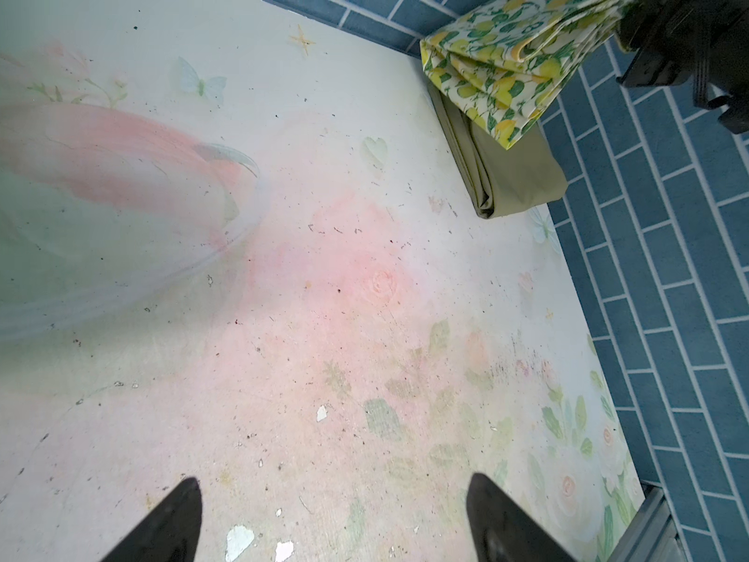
Estimate depth: the cream lemon-print skirt @ [503, 63]. I need it in meters.
0.357 m.
Shift the hand to face the cream lemon-print skirt @ [503, 63]: how much over and up or down? I need it in meters.
I'd say 0.190 m right and 0.145 m up.
